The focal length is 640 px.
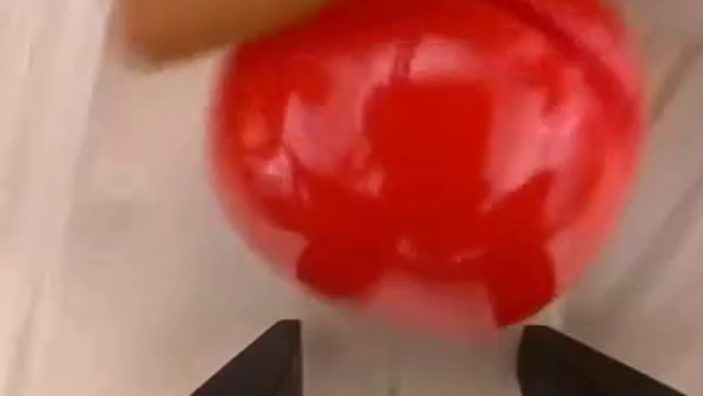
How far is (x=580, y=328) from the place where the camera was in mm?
107

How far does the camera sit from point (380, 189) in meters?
0.07

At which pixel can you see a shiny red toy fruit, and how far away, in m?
(431, 134), 0.072 m

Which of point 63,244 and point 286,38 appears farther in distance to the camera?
point 63,244

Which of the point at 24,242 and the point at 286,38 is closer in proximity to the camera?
the point at 286,38

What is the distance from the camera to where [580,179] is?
7.6 centimetres

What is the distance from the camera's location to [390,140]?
2.86 inches

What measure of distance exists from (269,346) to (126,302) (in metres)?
0.04

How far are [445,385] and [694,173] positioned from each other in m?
0.06

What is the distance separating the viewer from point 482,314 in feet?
0.27

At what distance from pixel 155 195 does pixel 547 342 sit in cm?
7.2

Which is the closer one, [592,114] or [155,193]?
[592,114]

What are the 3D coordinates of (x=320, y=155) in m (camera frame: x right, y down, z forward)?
(-0.004, -0.005, 0.075)

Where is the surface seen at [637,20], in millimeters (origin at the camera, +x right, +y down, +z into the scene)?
(49, -30, 111)

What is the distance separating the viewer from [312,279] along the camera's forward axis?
0.269 feet

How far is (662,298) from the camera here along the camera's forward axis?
4.19 inches

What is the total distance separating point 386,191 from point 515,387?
5.3 cm

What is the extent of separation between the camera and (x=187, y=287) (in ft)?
0.37
